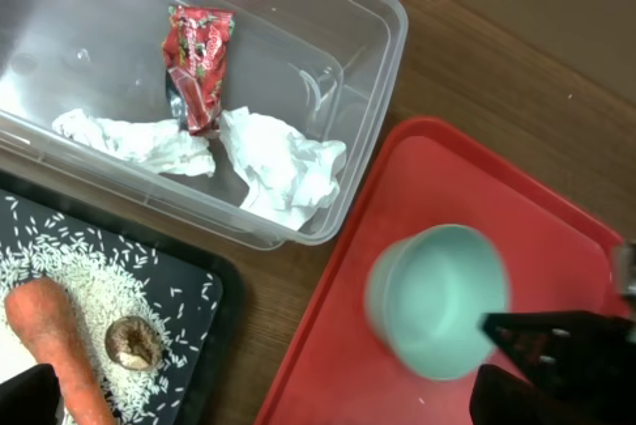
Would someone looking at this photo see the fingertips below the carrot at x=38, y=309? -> Yes.
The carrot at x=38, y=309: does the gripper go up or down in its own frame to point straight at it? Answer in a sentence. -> For pointing at the carrot at x=38, y=309, the required vertical shift in gripper coordinates is down.
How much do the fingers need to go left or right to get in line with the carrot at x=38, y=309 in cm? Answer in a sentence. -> Centering the tool tip on the carrot at x=38, y=309 calls for a sideways translation of 15.2 centimetres to the left.
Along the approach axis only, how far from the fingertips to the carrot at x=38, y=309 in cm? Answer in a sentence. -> The gripper's remaining advance to be level with the carrot at x=38, y=309 is 15.6 centimetres.
